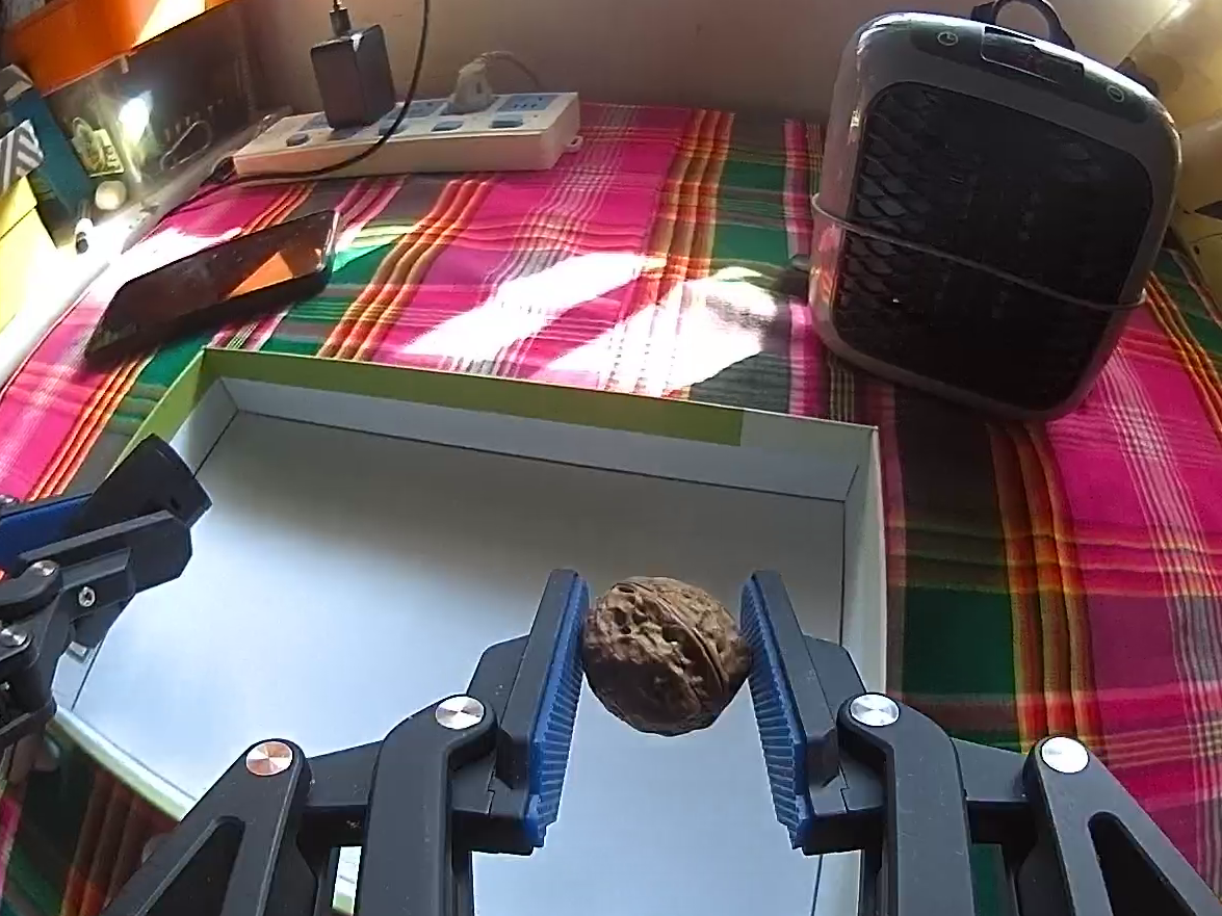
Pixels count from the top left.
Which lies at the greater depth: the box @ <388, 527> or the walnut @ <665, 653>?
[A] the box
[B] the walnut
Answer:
A
